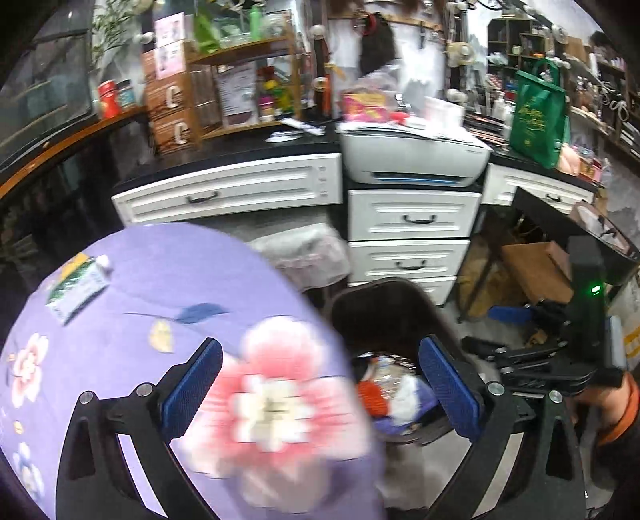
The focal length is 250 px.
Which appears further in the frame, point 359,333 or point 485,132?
point 485,132

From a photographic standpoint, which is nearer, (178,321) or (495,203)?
(178,321)

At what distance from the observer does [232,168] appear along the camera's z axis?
587 mm

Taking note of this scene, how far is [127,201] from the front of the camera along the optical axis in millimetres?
627

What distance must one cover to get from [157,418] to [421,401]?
1.697 ft

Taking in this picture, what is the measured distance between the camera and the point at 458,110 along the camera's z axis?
0.46 m

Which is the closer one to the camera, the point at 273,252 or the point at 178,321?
the point at 178,321

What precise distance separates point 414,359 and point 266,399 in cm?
44.3

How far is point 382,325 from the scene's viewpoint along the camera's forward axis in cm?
55.1

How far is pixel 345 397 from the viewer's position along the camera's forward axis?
6.56 inches

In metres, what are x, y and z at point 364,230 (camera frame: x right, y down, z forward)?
(0.134, -0.116, 0.734)

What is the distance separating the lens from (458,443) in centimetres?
59.7

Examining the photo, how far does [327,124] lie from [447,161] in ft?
1.26

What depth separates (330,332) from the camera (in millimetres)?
217

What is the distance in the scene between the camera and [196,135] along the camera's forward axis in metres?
0.74

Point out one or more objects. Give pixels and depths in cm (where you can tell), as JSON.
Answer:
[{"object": "printer", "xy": [412, 158], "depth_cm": 53.8}, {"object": "plastic-lined bin", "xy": [390, 317], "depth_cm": 53.4}, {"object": "green bag", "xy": [538, 116]}, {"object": "purple flowered cloth", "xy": [132, 304], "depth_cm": 24.2}, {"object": "small green-and-white carton", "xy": [78, 286]}]

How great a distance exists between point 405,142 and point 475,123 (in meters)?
0.45

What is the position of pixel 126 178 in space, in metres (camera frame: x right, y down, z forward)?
(-0.704, -0.328, 0.637)
